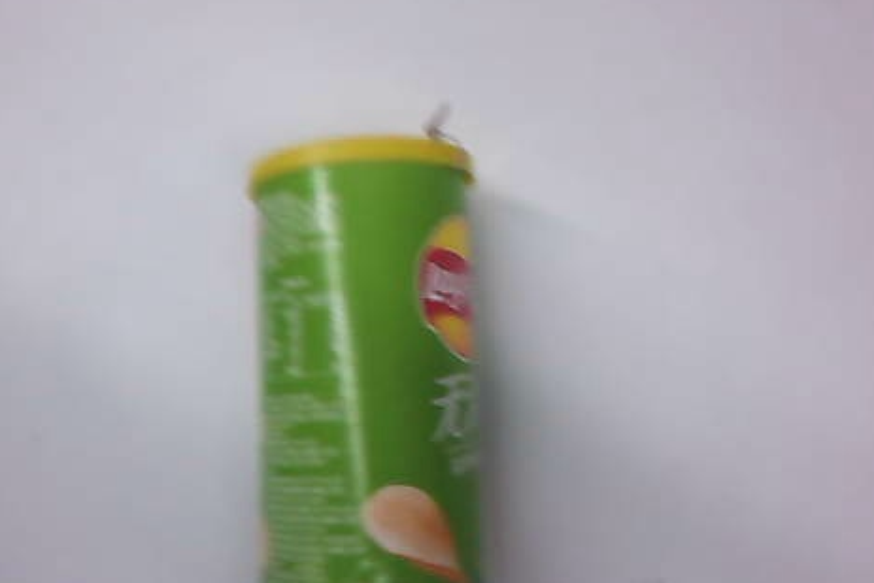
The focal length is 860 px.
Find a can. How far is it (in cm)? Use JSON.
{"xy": [369, 472], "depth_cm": 22.9}
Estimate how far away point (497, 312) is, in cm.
30.0
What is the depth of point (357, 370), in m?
0.235
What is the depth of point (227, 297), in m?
0.322
